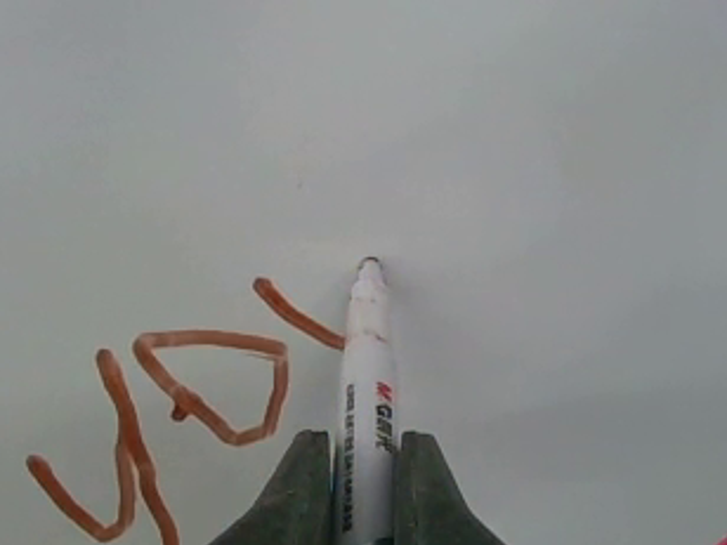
A string stretched from pixel (423, 76) to pixel (669, 234) would measure 3 inches.
Judging by eye, pixel (669, 234) is 8 inches from the camera.
The z-distance from the camera to pixel (208, 46) is 7 inches.
From the lens, pixel (423, 76) is about 7 inches away.
Taking depth into account, pixel (197, 432) and pixel (362, 218) are 2 inches apart.
